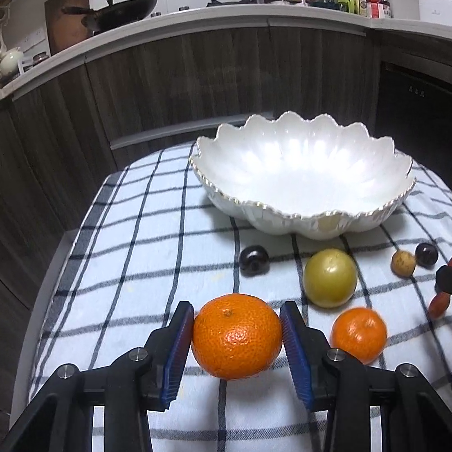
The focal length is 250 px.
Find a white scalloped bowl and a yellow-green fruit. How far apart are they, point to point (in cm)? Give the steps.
White scalloped bowl: pixel (317, 178), depth ≈ 34.2 cm
Yellow-green fruit: pixel (331, 272), depth ≈ 18.3 cm
Gap in the image plane ≈ 12.5 cm
Depth gap = 34.2 − 18.3 = 15.9 cm
Total distance = √(gap in the image plane² + depth gap²) = √(12.5² + 15.9²) = 20.2 cm
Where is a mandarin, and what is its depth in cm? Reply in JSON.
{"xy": [238, 333], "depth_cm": 9.8}
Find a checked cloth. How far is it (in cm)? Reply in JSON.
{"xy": [154, 244], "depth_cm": 27.8}
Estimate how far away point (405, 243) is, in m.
0.24
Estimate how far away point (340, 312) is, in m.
0.20
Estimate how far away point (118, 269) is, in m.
0.26
